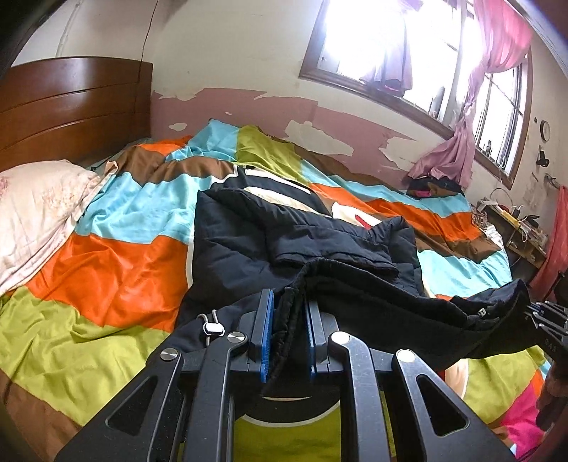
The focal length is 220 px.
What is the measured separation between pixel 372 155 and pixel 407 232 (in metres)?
0.748

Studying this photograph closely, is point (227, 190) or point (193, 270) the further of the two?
point (227, 190)

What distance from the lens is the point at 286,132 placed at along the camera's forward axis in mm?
1056

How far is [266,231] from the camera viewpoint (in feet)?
1.296

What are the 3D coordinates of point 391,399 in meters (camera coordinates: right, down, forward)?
(0.037, 0.055, 0.053)

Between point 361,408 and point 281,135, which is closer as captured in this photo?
point 361,408

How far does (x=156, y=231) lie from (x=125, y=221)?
0.307 ft

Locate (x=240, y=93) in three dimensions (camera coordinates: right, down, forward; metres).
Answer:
(-0.235, -0.772, 0.946)

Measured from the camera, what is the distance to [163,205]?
443 millimetres

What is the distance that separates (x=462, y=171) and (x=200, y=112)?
1572mm

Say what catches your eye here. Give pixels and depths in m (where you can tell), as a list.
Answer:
- bright striped cover (117, 270): 0.313 m
- large black padded jacket (291, 245): 0.366 m
- cluttered side table (515, 227)
- pale pillow (39, 210)
- white drawstring toggle (212, 328)
- wooden headboard (71, 103)

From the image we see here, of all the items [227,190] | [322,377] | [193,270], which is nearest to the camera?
[322,377]

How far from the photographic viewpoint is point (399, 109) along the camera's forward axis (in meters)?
0.912

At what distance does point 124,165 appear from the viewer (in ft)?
1.527

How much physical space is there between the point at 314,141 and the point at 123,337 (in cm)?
114.1

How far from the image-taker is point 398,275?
41.1 cm

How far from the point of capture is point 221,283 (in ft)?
1.000

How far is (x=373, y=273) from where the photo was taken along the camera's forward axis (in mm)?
374
